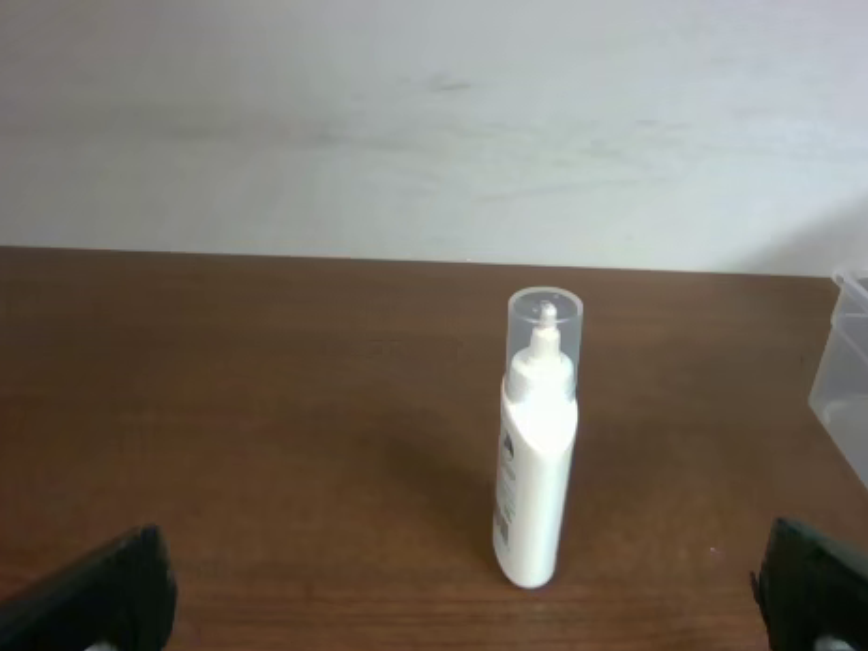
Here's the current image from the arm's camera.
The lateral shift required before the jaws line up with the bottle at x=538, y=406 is 0.027 metres to the right.
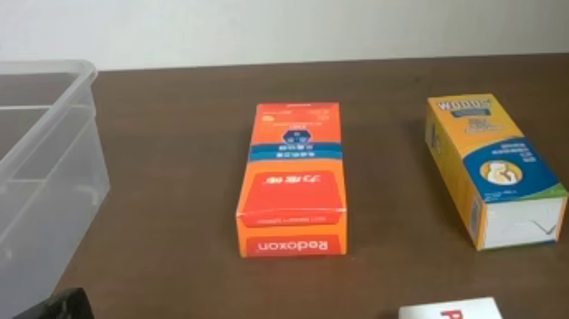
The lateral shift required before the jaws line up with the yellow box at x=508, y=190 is 0.098 metres to the right.
